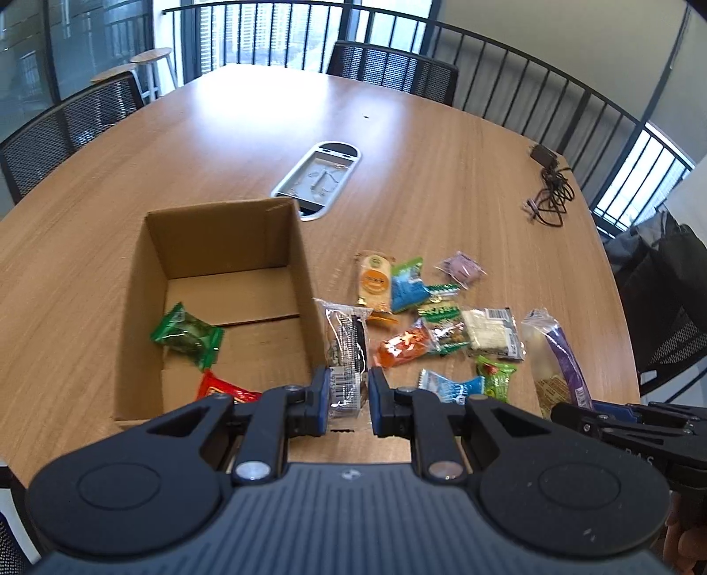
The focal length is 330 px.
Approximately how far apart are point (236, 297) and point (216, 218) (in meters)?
0.089

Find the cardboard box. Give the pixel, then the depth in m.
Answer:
[305,266], 0.275 m

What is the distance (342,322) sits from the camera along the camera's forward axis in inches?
6.15

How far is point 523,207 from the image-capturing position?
0.565 meters

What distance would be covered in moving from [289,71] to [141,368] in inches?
39.80

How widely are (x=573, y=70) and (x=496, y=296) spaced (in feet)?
5.349

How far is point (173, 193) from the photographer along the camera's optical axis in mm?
441

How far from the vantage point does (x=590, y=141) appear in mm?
1289

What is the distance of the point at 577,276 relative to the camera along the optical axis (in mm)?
471

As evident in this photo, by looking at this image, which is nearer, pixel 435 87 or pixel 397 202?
pixel 397 202

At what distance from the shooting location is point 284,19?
1352 millimetres

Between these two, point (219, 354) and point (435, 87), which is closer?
point (219, 354)

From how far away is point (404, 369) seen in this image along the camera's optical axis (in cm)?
32.8

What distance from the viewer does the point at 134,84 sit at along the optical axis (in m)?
0.621

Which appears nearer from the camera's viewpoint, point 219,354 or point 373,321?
point 219,354

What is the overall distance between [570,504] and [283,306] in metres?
0.324

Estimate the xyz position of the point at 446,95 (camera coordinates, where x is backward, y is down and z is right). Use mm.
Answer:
(-937, -684, 327)

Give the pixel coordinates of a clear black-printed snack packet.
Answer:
(347, 354)

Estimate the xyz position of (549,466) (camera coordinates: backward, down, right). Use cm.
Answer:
(-5.4, 3.6, 4.3)
